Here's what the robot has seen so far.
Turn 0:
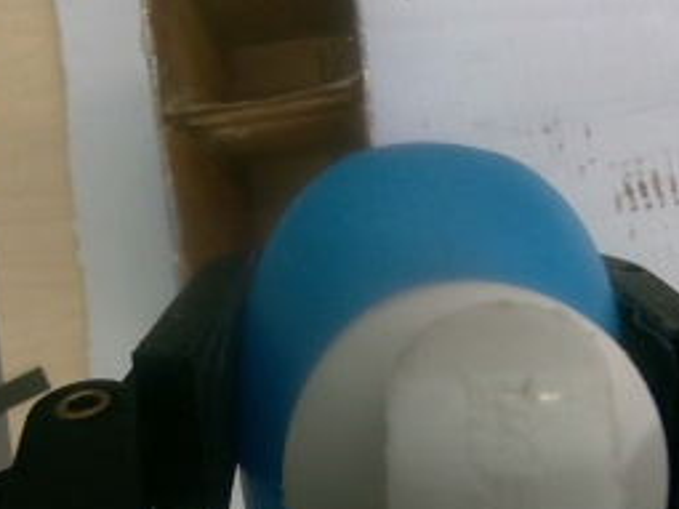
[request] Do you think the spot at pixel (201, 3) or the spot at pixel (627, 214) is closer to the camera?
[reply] the spot at pixel (201, 3)
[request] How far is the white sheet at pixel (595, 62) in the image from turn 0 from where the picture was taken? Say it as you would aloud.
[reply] forty-four centimetres
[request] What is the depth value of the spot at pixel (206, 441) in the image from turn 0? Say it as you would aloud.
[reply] eight centimetres
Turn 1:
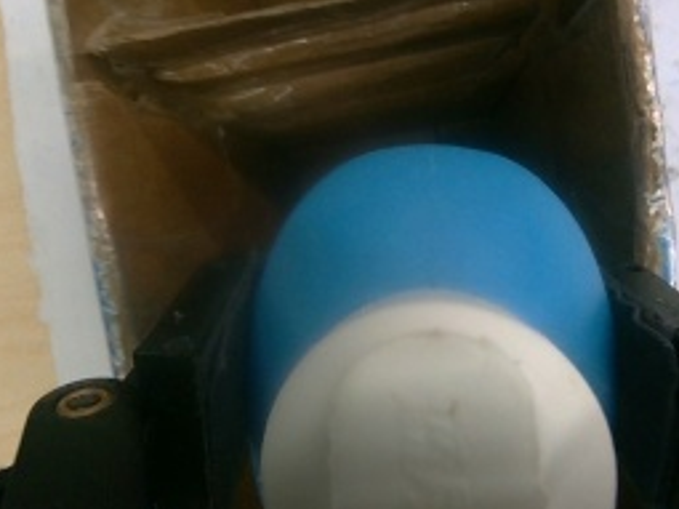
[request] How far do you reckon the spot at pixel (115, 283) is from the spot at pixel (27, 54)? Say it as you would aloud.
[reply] twenty-four centimetres
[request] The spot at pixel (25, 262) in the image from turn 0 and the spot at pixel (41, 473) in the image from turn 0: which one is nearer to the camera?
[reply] the spot at pixel (41, 473) in the image from turn 0
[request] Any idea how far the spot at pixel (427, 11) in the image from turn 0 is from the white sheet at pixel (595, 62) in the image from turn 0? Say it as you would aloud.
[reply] fourteen centimetres
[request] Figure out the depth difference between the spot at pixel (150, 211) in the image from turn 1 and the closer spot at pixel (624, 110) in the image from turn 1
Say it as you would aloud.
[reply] three centimetres
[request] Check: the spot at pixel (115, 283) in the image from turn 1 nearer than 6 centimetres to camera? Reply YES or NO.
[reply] NO
